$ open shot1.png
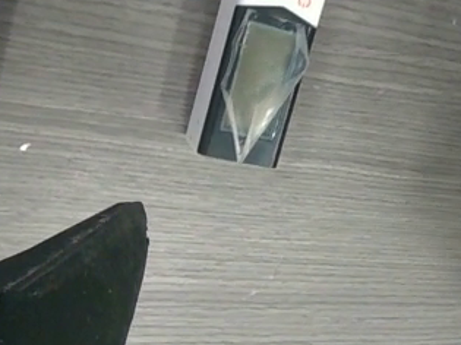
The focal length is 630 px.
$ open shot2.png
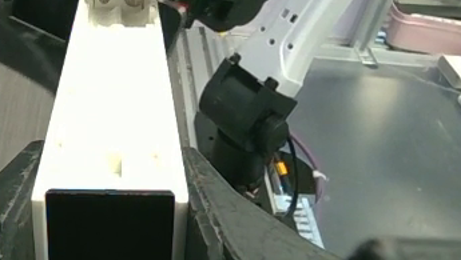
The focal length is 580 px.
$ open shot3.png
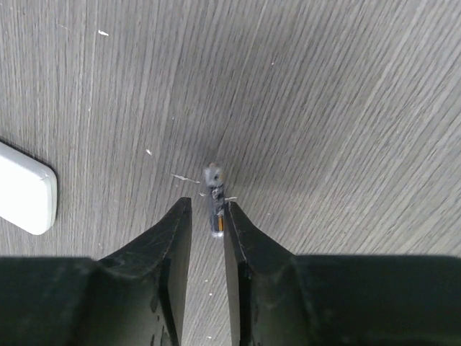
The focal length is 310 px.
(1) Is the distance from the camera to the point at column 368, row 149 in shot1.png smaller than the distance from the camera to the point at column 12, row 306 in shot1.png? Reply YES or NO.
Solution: NO
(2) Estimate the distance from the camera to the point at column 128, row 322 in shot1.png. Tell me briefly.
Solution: Depth: 14.6 cm.
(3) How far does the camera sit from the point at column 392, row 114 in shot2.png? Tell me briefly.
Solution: It's 84.7 cm away.
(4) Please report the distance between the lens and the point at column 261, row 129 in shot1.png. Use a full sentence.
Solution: The point at column 261, row 129 in shot1.png sits about 21.4 cm away.
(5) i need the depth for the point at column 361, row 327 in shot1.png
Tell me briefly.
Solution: 28.5 cm.
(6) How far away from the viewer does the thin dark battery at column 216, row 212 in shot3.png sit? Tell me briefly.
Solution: Approximately 16.9 cm.
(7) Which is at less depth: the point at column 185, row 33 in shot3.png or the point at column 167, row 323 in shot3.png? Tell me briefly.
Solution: The point at column 167, row 323 in shot3.png is closest.
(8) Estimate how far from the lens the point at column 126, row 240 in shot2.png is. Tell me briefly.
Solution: Somewhere near 11.0 cm.
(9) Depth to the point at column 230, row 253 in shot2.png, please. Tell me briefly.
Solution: About 8.0 cm from the camera.
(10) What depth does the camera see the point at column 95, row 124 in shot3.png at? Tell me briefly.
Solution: 17.4 cm.
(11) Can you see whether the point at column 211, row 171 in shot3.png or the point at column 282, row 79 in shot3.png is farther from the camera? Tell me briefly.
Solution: The point at column 211, row 171 in shot3.png is farther.
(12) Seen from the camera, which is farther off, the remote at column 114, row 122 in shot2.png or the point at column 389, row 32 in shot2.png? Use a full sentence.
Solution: The farther one is the point at column 389, row 32 in shot2.png.
